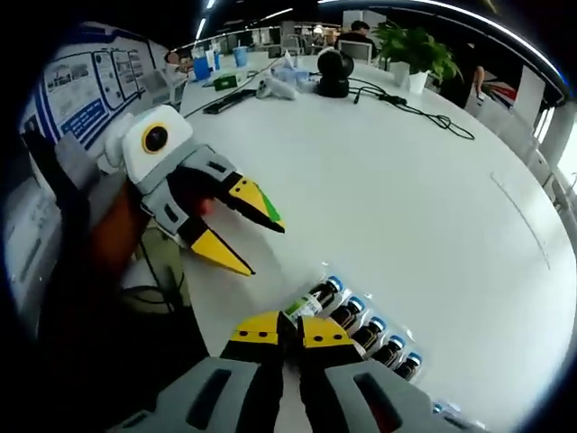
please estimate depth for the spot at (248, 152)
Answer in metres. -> 0.274
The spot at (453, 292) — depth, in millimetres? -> 139
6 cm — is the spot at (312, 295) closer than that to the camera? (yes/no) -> No
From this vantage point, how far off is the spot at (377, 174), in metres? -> 0.237
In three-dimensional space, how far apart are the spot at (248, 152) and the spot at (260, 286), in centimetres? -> 20.6
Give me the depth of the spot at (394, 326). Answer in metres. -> 0.126
